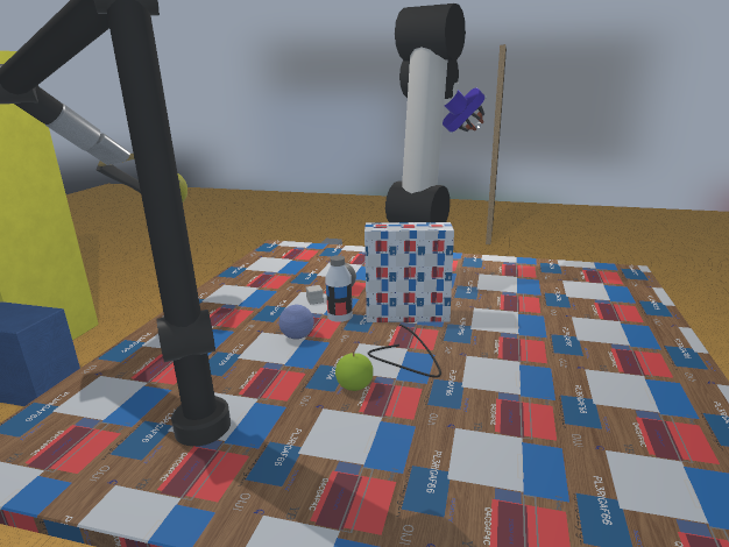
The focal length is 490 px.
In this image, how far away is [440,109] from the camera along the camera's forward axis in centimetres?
106.1

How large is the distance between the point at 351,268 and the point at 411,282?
21.2 cm

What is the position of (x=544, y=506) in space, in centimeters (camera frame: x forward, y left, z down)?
(57.3, -21.3, 27.5)

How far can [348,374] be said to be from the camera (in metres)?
0.770

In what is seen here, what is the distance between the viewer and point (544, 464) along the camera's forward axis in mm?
634

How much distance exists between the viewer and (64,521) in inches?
22.92

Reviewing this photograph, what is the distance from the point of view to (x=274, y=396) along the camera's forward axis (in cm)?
79.2

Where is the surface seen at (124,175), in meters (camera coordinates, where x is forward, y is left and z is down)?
(1.010, 0.483, -0.198)

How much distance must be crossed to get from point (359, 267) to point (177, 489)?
2.558 ft

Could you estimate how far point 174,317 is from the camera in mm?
635

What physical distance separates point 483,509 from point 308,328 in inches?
18.58

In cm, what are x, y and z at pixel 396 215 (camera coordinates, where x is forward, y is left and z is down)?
(112.9, -7.5, -13.3)

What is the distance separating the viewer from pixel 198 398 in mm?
678

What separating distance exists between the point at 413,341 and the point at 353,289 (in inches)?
11.14

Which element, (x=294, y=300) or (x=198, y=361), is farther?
(x=294, y=300)

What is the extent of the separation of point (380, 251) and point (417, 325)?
0.172 m

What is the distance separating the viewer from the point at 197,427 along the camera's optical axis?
0.677 m

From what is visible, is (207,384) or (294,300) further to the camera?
(294,300)

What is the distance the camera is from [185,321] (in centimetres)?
63.9

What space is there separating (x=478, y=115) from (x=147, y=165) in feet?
3.269
